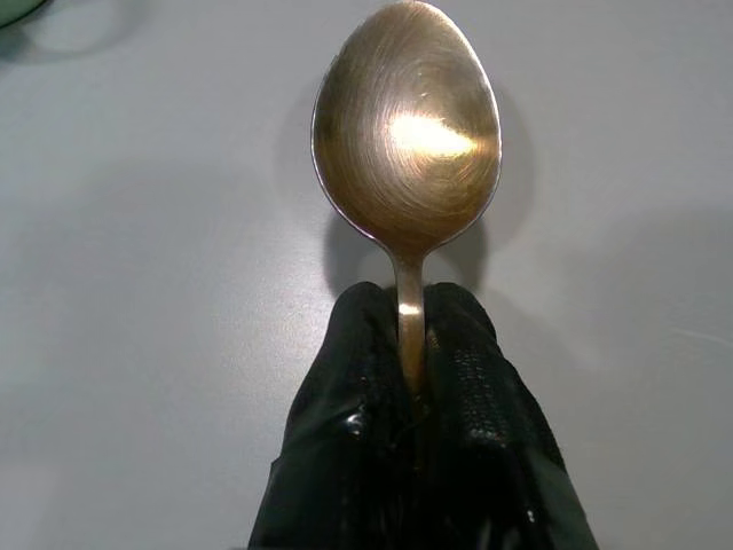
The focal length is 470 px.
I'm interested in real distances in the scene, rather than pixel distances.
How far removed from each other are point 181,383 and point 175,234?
0.042m

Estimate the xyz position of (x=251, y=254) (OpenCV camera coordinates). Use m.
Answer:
(-0.032, -0.004, 0.131)

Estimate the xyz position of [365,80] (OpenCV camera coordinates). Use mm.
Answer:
(0, -43, 107)

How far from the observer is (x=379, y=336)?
0.256 ft

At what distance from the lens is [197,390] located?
0.121 meters

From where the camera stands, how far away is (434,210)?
108mm

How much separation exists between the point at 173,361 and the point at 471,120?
9.8 centimetres

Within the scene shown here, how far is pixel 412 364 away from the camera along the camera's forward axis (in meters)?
0.080

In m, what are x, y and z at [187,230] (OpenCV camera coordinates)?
(-0.052, -0.011, 0.134)

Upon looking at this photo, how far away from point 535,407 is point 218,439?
83mm

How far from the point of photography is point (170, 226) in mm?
135

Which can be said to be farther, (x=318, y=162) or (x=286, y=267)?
(x=286, y=267)

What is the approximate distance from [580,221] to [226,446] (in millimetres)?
109

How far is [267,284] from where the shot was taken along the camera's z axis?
0.129 meters

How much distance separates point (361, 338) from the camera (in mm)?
74

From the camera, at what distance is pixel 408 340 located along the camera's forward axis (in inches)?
3.42

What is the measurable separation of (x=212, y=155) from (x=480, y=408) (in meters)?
0.114

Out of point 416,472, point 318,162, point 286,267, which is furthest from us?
point 286,267

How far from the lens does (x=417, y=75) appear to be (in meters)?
0.112

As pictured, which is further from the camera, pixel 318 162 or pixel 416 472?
pixel 318 162

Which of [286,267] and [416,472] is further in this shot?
[286,267]

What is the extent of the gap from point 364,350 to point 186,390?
0.071 m

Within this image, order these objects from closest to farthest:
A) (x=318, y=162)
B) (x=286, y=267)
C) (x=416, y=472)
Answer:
(x=416, y=472)
(x=318, y=162)
(x=286, y=267)
